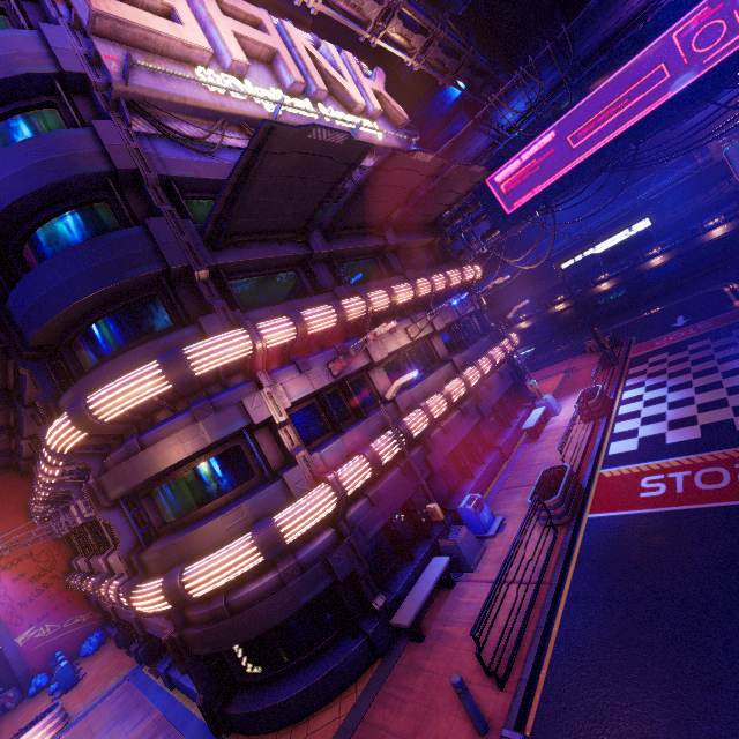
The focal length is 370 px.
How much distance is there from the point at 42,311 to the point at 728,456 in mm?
18847

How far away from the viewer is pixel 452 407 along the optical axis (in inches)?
640

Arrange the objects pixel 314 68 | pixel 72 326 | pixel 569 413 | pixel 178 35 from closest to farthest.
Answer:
pixel 72 326 < pixel 178 35 < pixel 314 68 < pixel 569 413

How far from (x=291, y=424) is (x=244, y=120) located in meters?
10.8

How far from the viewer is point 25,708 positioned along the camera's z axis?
1919 cm

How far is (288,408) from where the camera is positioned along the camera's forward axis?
34.9 ft

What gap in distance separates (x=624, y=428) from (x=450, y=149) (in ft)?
55.9

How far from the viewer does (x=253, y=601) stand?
9305 mm

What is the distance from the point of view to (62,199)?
9773 millimetres

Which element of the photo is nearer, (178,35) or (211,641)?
(211,641)

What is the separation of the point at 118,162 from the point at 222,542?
10.3 m

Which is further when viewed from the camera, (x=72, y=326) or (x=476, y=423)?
(x=476, y=423)

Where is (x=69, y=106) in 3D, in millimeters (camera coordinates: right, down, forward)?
(-8059, -7065, 9938)

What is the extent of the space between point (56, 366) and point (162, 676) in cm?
1191

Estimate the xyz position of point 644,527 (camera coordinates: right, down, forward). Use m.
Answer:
(7.12, 4.07, 9.55)

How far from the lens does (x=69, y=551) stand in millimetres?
22844

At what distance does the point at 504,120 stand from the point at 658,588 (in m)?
22.9

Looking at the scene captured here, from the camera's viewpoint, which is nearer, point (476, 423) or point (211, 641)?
point (211, 641)

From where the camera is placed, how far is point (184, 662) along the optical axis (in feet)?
33.1

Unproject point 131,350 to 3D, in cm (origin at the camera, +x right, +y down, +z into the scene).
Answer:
(-596, -48, 924)

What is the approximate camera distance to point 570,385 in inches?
918

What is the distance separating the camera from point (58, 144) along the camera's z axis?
9.50 meters

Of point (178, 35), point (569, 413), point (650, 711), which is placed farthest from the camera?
point (569, 413)
